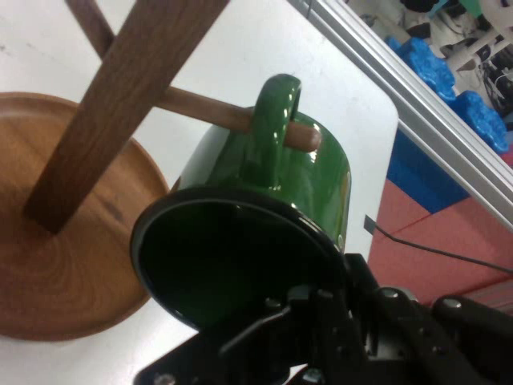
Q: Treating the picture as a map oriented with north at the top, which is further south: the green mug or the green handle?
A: the green mug
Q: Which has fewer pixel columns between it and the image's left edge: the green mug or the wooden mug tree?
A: the wooden mug tree
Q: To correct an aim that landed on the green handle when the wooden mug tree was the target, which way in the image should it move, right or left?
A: left
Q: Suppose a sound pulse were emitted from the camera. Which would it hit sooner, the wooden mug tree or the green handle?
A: the green handle
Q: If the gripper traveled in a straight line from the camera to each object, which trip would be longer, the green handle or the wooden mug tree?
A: the wooden mug tree
